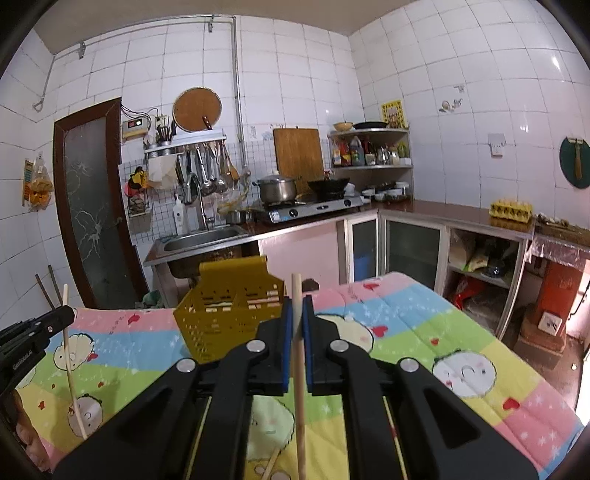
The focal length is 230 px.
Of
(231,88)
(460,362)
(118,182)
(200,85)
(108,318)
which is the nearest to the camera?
(460,362)

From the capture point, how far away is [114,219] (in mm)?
1235

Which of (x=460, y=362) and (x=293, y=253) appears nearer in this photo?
(x=460, y=362)

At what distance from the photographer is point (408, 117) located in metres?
1.62

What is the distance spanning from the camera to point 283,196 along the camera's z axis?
1.38 meters

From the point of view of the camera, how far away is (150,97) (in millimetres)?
1147

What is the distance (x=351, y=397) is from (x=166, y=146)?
1.62m

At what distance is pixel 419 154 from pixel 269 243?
1.49 m

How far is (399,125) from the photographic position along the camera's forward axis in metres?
1.73

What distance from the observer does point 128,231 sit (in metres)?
1.30

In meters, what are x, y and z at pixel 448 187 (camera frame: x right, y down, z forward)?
(1.235, -0.445, 1.496)

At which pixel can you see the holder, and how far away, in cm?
(225, 314), 26.0 cm

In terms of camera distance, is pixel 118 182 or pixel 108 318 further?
pixel 118 182

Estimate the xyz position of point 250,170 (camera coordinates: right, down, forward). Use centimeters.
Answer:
(-33.6, -54.1, 162.7)

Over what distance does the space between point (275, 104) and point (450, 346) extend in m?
1.92

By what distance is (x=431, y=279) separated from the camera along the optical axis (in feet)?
4.15

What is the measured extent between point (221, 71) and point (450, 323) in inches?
78.55

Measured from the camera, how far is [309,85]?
171.2 cm
